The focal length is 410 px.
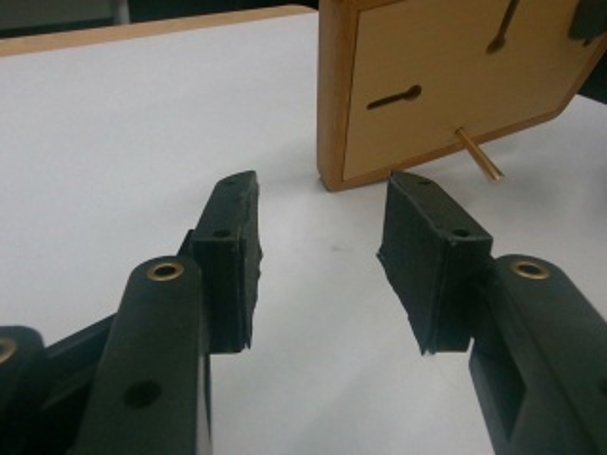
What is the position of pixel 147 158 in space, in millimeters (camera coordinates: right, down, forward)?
(-94, -42, 244)

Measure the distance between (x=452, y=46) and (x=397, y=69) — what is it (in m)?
0.03

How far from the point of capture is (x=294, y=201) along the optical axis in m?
0.23

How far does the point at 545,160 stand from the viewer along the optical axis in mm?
333

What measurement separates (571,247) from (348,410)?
18.1 cm

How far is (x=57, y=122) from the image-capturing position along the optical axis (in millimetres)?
258

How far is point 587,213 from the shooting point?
0.28 metres

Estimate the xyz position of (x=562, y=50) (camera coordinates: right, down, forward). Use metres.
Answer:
(0.151, -0.104, 0.241)

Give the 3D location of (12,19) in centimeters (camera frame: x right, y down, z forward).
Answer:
(-98.4, -70.3, 135.1)

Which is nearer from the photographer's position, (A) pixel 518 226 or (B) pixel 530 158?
(A) pixel 518 226

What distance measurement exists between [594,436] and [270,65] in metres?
0.40

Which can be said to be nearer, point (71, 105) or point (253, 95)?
point (71, 105)

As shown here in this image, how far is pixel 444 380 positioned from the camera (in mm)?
162

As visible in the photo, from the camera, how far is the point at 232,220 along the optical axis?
8.6 cm

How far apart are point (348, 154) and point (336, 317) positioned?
3.75 inches

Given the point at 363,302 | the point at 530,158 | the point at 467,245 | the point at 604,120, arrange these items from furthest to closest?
the point at 604,120 → the point at 530,158 → the point at 363,302 → the point at 467,245

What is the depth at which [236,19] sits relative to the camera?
503mm

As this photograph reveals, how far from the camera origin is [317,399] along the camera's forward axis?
0.485 ft

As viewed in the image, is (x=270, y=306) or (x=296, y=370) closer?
(x=296, y=370)

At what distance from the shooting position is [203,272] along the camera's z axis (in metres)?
0.08

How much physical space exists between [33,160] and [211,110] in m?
0.12

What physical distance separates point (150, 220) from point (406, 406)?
5.65 inches

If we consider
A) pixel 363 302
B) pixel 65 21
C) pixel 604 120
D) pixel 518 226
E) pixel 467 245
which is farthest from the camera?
pixel 65 21
